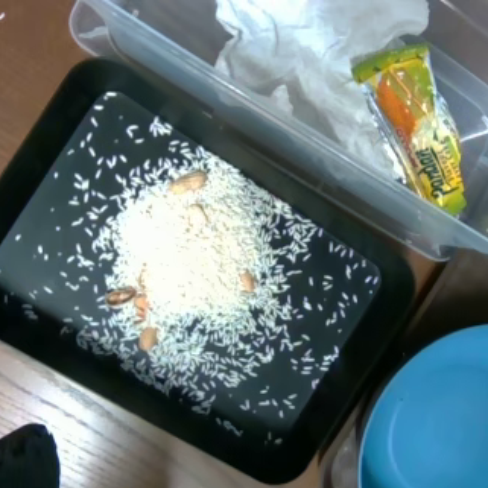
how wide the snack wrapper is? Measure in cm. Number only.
4.6
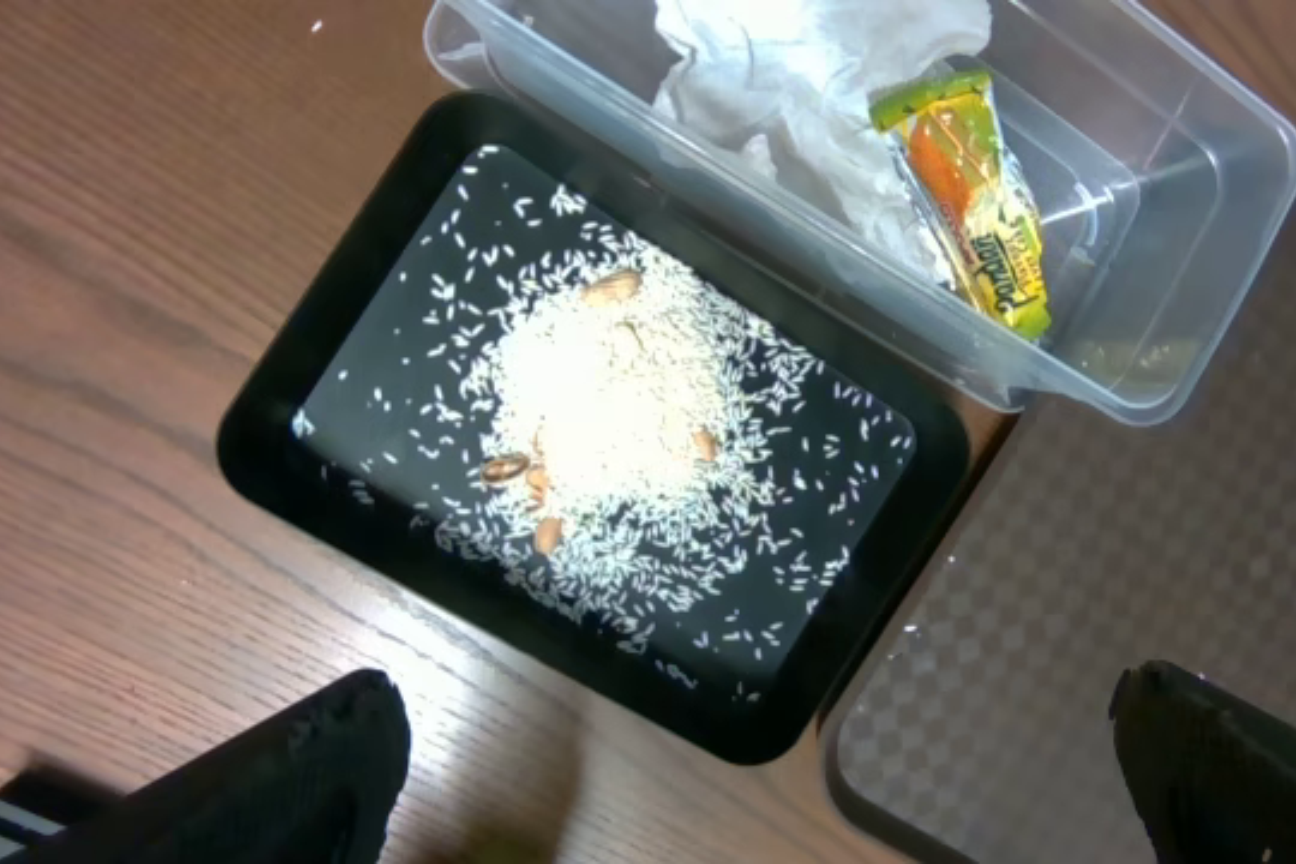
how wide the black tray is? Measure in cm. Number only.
21.0
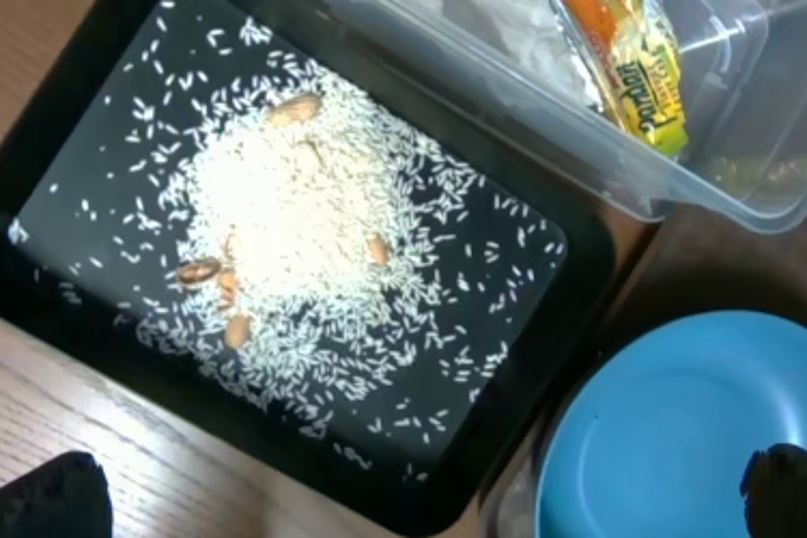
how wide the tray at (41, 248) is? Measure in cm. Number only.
21.0
